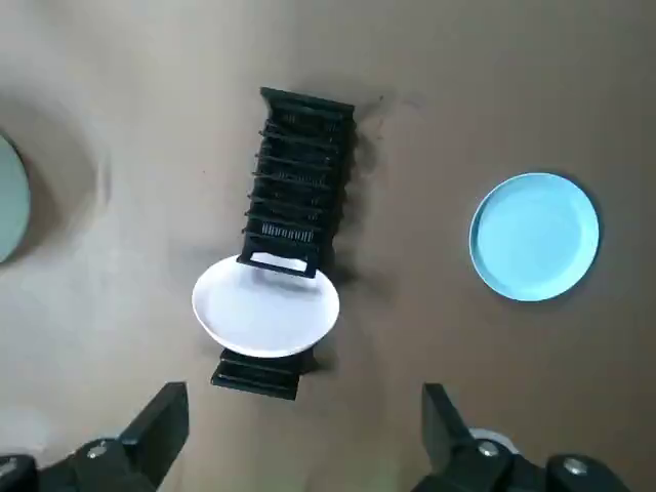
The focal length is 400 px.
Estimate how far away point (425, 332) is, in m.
0.605
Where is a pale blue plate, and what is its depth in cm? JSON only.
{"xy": [534, 233], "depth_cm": 57.9}
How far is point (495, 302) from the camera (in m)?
0.597
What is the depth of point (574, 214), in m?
0.574
